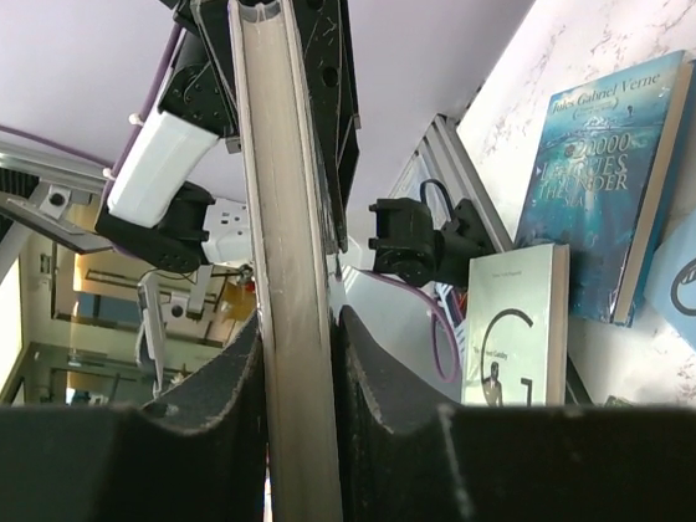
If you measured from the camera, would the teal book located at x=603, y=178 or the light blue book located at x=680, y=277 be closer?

light blue book

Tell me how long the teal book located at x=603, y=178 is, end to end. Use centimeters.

21.0

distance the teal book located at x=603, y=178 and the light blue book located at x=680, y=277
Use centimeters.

10.3

